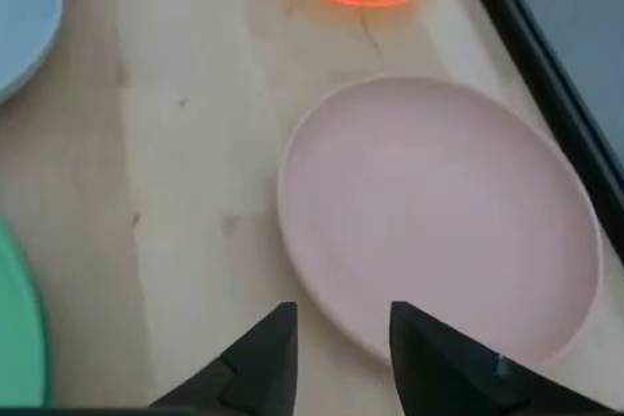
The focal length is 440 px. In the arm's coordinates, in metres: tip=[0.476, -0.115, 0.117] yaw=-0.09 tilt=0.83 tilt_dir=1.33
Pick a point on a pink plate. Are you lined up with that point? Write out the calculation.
Pink plate: at (434, 203)
Going straight down, the gripper lands at: (284, 386)
Offset right in the image ≈ 0.092 m
Offset up in the image ≈ 0.113 m
Image right, in the arm's axes = (cos(yaw), sin(yaw)) = (cos(-0.09), sin(-0.09)) = (0.996, -0.090)
Image up, in the arm's axes = (-sin(yaw), cos(yaw)) = (0.090, 0.996)
Move = offset right · image right + offset up · image up = 0.092 · (0.996, -0.090) + 0.113 · (0.090, 0.996) = (0.102, 0.104) m
Goal = tip + move = (0.476, -0.115) + (0.102, 0.104) = (0.578, -0.011) m
Distance to move = √(0.102² + 0.104²) = 0.146 m
Lined up (within 0.02 m)? 0.146 ≥ 0.02, so no
